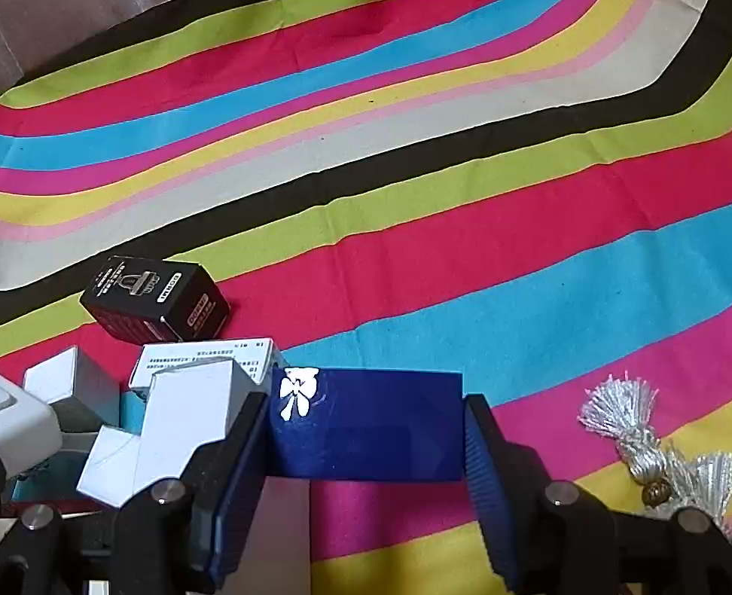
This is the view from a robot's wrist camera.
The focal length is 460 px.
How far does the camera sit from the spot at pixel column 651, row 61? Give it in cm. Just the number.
31.5
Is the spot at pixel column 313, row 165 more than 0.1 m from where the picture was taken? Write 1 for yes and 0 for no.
1
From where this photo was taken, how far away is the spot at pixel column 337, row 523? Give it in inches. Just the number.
6.5
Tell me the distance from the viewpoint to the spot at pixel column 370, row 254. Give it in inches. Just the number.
10.3
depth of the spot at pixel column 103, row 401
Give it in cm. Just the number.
21.4
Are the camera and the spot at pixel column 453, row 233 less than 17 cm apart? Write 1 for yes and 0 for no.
0
